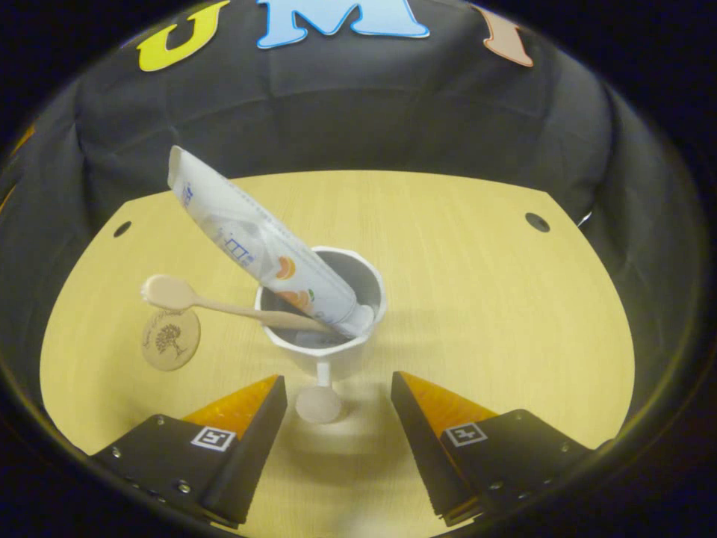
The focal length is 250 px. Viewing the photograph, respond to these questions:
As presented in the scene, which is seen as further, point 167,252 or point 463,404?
point 167,252

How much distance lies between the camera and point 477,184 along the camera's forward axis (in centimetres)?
44.4

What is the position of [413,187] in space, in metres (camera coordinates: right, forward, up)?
(0.104, 0.416, 0.171)

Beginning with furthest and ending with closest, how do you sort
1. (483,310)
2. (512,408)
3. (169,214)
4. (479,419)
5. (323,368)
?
(169,214), (483,310), (512,408), (323,368), (479,419)

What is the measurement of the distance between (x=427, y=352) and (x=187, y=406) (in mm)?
240

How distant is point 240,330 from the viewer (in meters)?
0.212

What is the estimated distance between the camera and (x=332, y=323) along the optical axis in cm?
13.8

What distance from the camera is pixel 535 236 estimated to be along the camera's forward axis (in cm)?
32.7

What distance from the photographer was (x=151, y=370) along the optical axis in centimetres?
16.2

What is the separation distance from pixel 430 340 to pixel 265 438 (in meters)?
0.174

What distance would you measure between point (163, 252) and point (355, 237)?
307 mm

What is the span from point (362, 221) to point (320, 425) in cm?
29.1

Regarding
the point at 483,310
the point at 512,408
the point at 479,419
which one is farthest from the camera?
the point at 483,310

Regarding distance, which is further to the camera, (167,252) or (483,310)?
(167,252)

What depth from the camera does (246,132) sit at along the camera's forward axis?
44.3 cm

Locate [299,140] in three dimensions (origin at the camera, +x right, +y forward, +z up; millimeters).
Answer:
(-129, 471, 339)

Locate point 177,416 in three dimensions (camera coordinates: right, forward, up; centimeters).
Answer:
(-17.1, 13.5, -16.2)

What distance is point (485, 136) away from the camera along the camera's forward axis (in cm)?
41.9

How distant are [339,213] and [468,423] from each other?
337 millimetres

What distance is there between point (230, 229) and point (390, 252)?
222 mm

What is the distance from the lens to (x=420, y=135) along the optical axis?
448 millimetres

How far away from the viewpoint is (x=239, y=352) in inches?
7.69

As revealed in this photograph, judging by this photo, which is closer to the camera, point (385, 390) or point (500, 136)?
point (385, 390)
